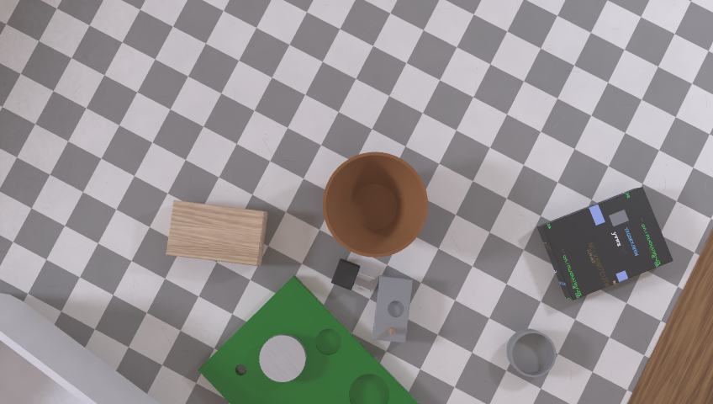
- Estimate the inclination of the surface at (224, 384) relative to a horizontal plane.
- Roughly 0 degrees
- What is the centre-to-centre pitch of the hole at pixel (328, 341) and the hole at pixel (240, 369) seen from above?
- Roughly 0.093 metres
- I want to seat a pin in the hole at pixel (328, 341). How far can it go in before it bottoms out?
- Roughly 0.005 metres
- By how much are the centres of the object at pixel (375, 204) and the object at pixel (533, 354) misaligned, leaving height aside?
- Roughly 0.217 metres
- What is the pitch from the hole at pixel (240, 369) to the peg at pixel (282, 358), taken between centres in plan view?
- Roughly 0.045 metres
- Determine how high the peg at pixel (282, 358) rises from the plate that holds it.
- Roughly 0.011 metres
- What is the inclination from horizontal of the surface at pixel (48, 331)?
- Roughly 90 degrees
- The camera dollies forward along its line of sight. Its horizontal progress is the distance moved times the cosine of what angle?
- Roughly 87 degrees
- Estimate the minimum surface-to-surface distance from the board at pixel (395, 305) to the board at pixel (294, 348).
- Roughly 0.013 metres
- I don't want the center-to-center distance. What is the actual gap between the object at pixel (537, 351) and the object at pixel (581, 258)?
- Roughly 0.043 metres
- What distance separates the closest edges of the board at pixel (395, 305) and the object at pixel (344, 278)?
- Roughly 0.005 metres
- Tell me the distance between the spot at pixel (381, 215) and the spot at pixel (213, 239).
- Roughly 0.171 metres
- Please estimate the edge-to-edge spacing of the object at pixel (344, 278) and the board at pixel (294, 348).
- Roughly 0.022 metres
